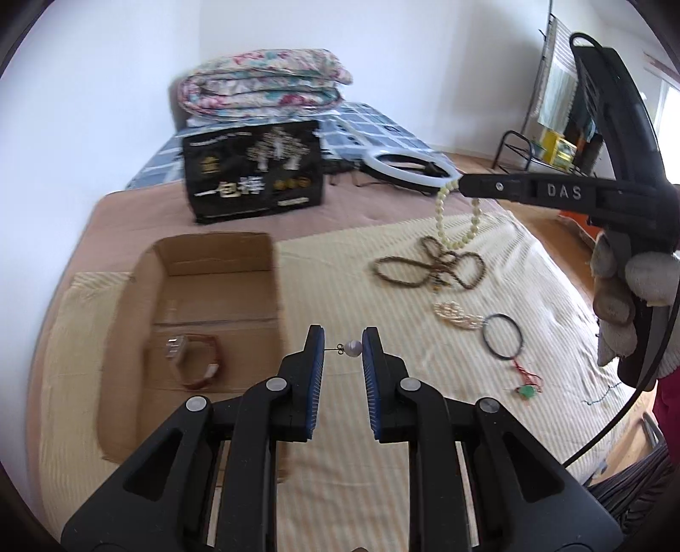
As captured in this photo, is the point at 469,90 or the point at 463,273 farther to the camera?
the point at 469,90

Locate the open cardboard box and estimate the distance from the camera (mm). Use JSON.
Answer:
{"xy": [264, 276], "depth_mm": 321}

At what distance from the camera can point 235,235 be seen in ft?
0.942

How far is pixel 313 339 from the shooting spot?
0.104 metres

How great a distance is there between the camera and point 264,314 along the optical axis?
28.2 cm

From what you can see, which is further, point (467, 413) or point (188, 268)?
point (188, 268)

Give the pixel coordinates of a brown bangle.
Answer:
(198, 366)

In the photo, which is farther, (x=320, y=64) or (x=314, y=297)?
(x=320, y=64)

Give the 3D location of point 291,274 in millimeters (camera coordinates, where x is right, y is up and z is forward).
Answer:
(-64, -9, 333)

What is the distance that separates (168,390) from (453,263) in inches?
16.00

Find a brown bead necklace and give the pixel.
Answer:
(429,268)

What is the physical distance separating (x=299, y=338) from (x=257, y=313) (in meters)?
0.057

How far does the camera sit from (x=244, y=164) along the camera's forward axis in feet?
1.239

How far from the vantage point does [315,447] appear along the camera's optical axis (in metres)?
0.193

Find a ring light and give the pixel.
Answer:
(408,170)

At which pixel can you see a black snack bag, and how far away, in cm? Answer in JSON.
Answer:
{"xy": [255, 178], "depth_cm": 39.3}

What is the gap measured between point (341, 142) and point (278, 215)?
47.7 cm

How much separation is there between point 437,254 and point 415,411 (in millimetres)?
352

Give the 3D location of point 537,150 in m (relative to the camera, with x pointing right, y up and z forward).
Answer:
(1.510, 0.906, 1.438)

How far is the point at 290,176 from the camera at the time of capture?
0.408m

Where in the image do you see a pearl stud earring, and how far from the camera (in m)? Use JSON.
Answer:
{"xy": [353, 348], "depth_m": 0.128}

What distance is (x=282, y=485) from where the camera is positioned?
163mm

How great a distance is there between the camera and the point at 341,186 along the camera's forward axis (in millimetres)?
522
